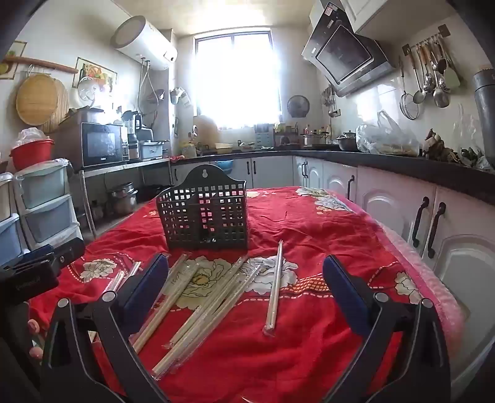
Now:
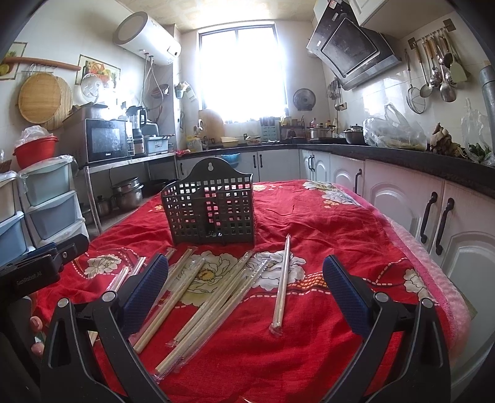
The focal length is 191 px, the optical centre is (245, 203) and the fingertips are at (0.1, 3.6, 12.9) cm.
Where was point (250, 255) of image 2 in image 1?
[243, 261]
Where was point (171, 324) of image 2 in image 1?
[166, 327]
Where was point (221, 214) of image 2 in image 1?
[215, 221]
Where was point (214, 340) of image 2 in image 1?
[209, 342]
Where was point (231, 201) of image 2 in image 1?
[225, 207]
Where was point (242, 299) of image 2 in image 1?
[236, 302]
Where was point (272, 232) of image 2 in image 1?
[265, 237]
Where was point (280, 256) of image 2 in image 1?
[272, 261]
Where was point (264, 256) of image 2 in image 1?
[257, 261]
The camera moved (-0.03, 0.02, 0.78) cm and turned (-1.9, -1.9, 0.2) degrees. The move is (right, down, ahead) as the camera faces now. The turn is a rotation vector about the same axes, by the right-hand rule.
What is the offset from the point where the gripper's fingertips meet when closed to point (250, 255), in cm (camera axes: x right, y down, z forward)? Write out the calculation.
Same point in image 1: (243, 261)
Lens distortion: small
With the camera's turn undone = (243, 261) rotated by (1.9, 1.9, -0.2) degrees = (250, 254)
Shift in y = 254 - 255 = -1 px, too small to triangulate
Depth by eye ≈ 31.7 cm
Right of the camera ≈ 0.7 cm
Down from the camera ≈ 8.9 cm
Offset = (right, down, depth) - fingertips = (0.7, 8.9, 31.7) - (0.1, 3.6, 12.9) = (0.6, 5.3, 18.8) cm
Between the fingers? no
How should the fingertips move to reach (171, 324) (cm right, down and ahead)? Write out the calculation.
Same point in image 1: (166, 327)
Lens distortion: too large to triangulate
Depth by eye ≈ 17.6 cm
Right of the camera ≈ -8.7 cm
Down from the camera ≈ 14.0 cm
Offset = (right, down, depth) - fingertips = (-8.7, 14.0, 17.6) - (0.1, 3.6, 12.9) = (-8.8, 10.4, 4.7) cm
Between the fingers? no
